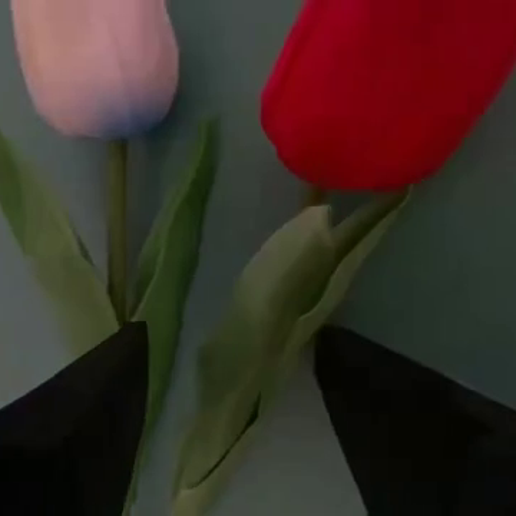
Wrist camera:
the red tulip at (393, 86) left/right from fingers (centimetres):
right 1.8
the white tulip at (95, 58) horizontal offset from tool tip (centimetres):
left 2.9
